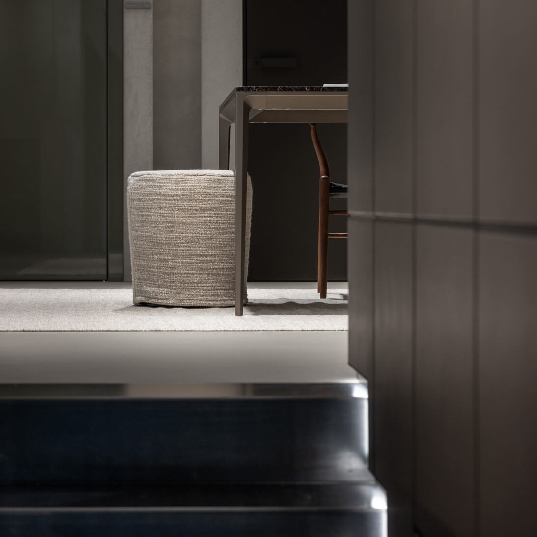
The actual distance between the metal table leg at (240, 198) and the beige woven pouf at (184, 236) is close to one foot.
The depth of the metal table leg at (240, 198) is eleven feet.
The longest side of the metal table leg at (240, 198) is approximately two feet.
